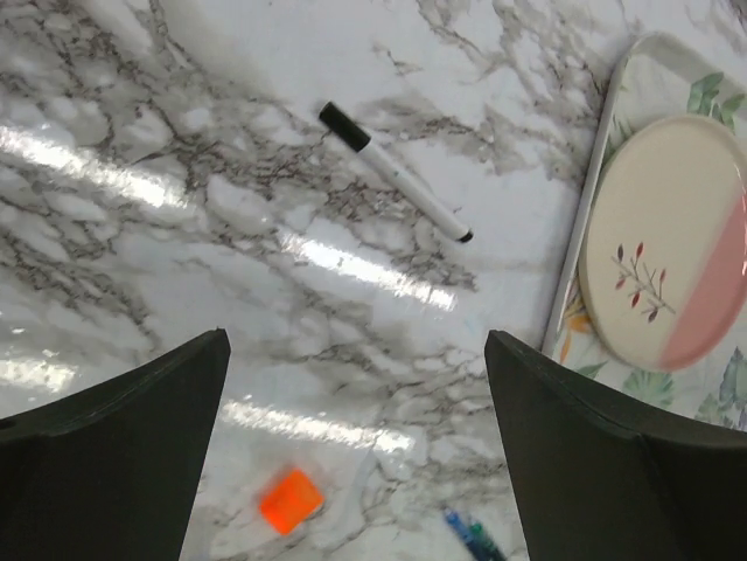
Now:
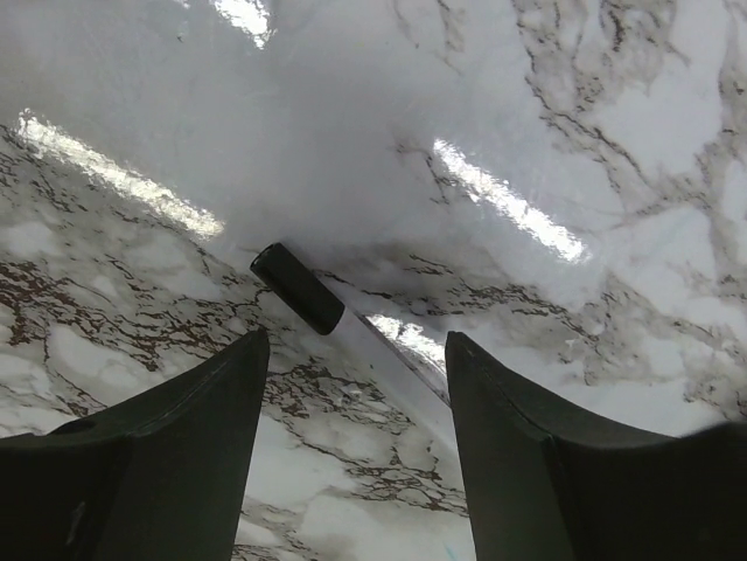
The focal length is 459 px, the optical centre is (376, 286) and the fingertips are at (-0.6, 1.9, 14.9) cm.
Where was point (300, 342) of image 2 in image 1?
[348, 167]
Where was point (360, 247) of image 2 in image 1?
[368, 103]
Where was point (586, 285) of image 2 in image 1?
[477, 113]
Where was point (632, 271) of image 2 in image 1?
[494, 103]
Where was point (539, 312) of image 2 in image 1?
[461, 132]
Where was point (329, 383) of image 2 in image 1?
[369, 193]
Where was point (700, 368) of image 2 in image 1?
[546, 157]
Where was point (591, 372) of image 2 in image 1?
[497, 166]
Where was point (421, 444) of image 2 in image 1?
[428, 232]
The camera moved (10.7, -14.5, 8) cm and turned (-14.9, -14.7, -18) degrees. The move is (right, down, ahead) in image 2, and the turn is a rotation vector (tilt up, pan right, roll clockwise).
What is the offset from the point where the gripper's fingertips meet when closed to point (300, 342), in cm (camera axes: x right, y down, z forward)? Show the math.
Match in image 1: (348, 167)
Lens distortion: small
Corrected for the turn = (348, 167) rotated by (14.9, 14.7, 18) degrees = (534, 39)
Parallax in y = 39 - 342 = -303 px
Pixels from centre = 39 - 286 = -247 px
Depth = (focal length × move down - pixels from centre × move ahead) / parallax = (459 × (-14.5) - (-247) × 8) / (-303) = (-6655.5 - (-1976)) / (-303) = -4679.5 / (-303) = 15.4 cm
Right of the camera = (x - centre x) × depth / focal length = (300 - 376) × 15.4 / 459 = -2.5 cm
Down from the camera = (y - centre y) × depth / focal length = (342 - 286) × 15.4 / 459 = 1.9 cm
Offset = (right, down, depth) - fingertips = (-2.5, 1.9, 15.4) - (-0.6, 1.9, 14.9) = (-1.9, 0.0, 0.5) cm
Between the fingers? yes
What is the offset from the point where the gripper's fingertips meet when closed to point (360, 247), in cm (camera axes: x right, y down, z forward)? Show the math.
Match in image 1: (368, 103)
Lens distortion: small
Corrected for the turn = (368, 103) rotated by (14.9, 14.7, 18) degrees = (587, -39)
Parallax in y = -39 - 247 = -286 px
Pixels from centre = -39 - 286 = -325 px
Depth = (focal length × move down - pixels from centre × move ahead) / parallax = (459 × (-14.5) - (-325) × 8) / (-286) = (-6655.5 - (-2600)) / (-286) = -4055.5 / (-286) = 14.2 cm
Right of the camera = (x - centre x) × depth / focal length = (360 - 376) × 14.2 / 459 = -0.5 cm
Down from the camera = (y - centre y) × depth / focal length = (247 - 286) × 14.2 / 459 = -1.2 cm
Offset = (right, down, depth) - fingertips = (-0.5, -1.2, 14.2) - (-0.6, 1.9, 14.9) = (0.1, -3.1, -0.7) cm
Between the fingers? no
